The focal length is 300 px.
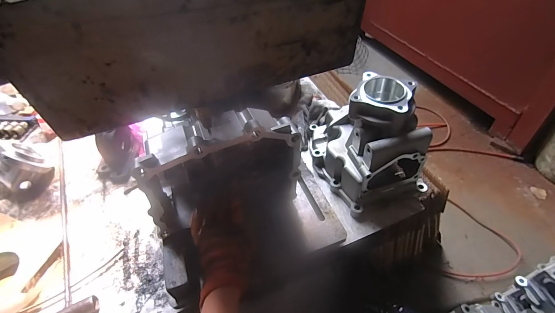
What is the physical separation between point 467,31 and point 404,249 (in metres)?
1.073

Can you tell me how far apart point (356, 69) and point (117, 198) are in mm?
1544

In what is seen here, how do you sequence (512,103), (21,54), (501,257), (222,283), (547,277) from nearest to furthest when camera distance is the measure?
(21,54) → (222,283) → (547,277) → (501,257) → (512,103)

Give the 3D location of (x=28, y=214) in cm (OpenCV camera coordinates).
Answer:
(-52.1, 12.1, 61.8)

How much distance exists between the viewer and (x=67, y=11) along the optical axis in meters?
0.183

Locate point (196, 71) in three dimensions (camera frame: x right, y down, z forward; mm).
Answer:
(-68, -71, 248)

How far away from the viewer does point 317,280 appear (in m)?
0.794

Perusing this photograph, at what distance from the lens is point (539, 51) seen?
3.476ft

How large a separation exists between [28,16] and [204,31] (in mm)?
105

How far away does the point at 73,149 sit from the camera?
0.735 metres

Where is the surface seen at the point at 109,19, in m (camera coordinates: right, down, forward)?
(-0.111, -0.090, 0.195)

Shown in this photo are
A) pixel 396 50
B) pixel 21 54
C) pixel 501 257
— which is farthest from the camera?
pixel 396 50

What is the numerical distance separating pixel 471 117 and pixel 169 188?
150.1cm

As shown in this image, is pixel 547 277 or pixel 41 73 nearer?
pixel 41 73

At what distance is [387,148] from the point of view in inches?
18.65

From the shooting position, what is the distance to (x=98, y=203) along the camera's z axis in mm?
625

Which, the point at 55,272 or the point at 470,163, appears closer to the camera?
the point at 55,272

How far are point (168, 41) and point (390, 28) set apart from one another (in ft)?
5.965

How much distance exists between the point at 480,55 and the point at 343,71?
72.0cm

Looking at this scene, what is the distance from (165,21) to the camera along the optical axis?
20.9 centimetres

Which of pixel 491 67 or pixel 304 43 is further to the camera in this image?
pixel 491 67

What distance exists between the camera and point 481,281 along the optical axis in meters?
0.949

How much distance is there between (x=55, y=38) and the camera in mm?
190
